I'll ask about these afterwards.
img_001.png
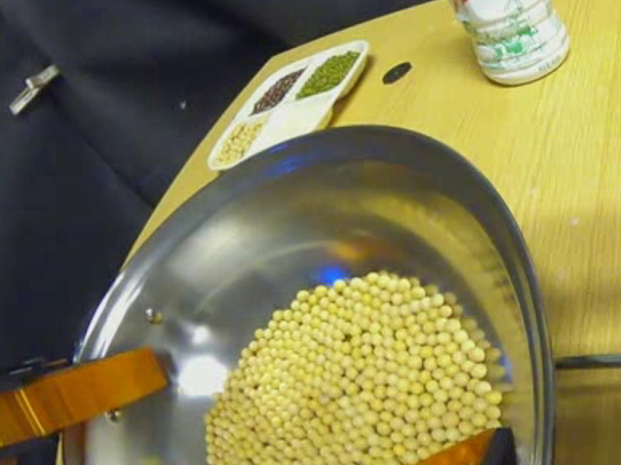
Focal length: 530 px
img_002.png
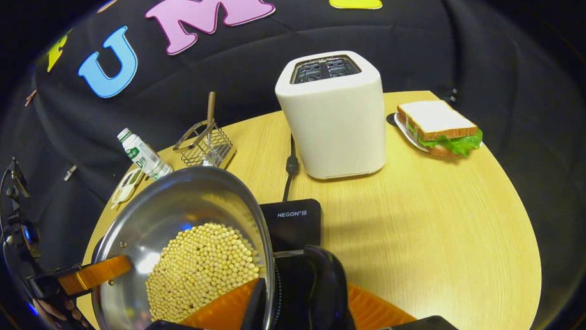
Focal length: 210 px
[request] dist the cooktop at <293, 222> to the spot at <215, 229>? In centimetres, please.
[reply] 9.6 centimeters
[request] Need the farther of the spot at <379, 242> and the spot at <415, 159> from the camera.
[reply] the spot at <415, 159>
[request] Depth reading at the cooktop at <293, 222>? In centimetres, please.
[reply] 20.7 centimeters
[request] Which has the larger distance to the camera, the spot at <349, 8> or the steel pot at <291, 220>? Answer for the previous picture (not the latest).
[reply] the spot at <349, 8>
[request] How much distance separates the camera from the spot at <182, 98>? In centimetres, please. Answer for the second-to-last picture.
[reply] 82.1 centimeters
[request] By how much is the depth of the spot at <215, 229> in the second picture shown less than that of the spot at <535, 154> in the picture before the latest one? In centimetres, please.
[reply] 3.5 centimeters
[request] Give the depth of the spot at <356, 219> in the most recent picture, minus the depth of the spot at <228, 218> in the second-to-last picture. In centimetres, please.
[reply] -4.9 centimeters
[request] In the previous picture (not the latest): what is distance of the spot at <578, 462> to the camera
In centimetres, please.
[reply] 14.9 centimeters
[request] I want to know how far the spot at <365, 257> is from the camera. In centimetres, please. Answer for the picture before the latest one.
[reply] 24.6 centimeters
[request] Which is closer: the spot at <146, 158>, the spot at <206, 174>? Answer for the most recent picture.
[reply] the spot at <206, 174>
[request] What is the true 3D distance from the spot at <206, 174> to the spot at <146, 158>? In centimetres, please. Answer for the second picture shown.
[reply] 35.6 centimeters
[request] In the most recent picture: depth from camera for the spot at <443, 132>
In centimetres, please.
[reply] 21.9 centimeters
